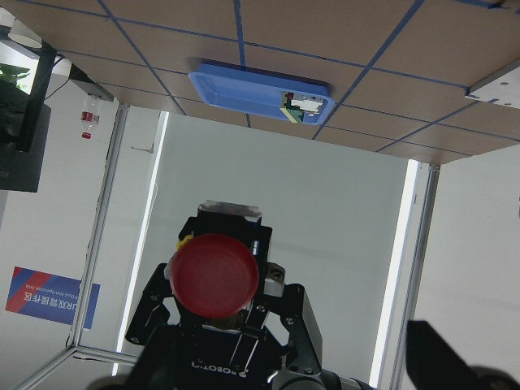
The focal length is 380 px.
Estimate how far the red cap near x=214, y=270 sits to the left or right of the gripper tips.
Left by 32 millimetres.
